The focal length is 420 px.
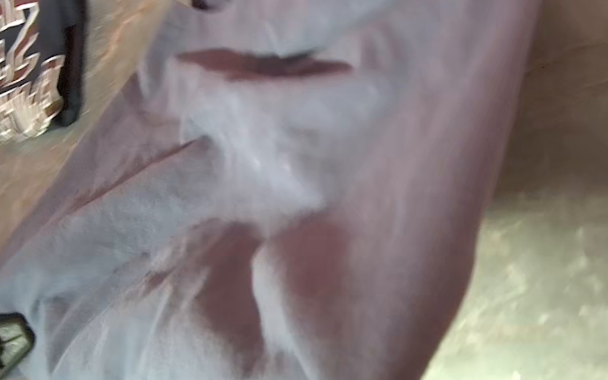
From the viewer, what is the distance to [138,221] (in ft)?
0.779

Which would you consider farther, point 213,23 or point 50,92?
point 50,92

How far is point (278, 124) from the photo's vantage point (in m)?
0.207

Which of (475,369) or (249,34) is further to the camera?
(249,34)

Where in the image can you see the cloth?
(300,175)

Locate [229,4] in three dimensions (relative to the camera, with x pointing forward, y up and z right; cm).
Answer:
(28.0, 11.6, -4.8)

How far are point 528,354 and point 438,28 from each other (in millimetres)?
135

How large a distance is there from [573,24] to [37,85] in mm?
480

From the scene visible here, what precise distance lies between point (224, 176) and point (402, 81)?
0.353 feet

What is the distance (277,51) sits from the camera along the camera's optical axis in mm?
241

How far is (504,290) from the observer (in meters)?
0.176

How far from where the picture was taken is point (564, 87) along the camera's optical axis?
0.538 feet

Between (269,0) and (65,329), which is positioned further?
(269,0)

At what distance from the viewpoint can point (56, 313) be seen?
22.2 cm

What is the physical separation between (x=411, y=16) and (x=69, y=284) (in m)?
0.212

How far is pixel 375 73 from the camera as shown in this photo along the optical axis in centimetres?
18.3

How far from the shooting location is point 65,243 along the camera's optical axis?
0.234 m

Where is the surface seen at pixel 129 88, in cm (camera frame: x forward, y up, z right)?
(34.0, 7.6, -13.6)
